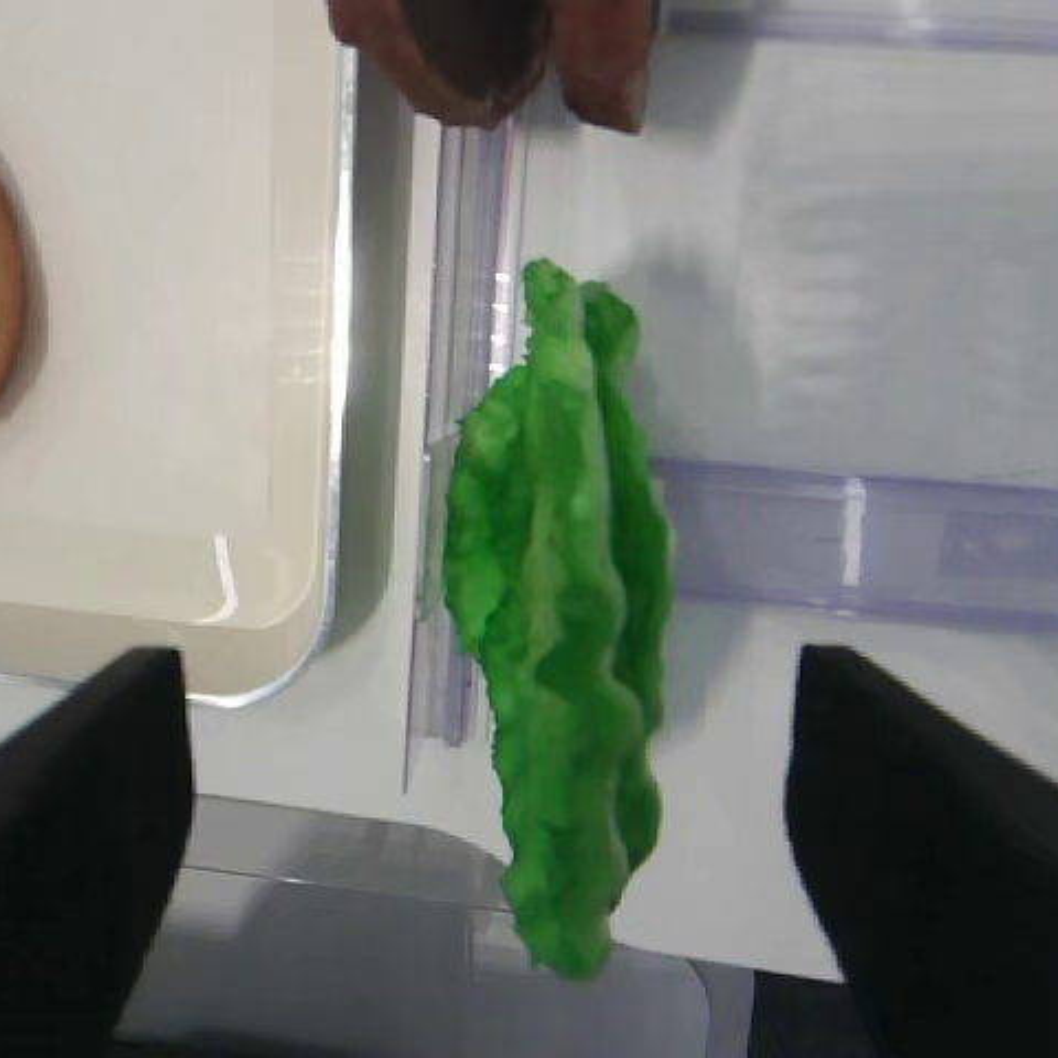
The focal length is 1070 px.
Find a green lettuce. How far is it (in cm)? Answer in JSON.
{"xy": [565, 598], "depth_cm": 13.4}
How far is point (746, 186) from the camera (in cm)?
24.1
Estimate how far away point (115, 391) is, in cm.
26.8
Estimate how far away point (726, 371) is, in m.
0.25
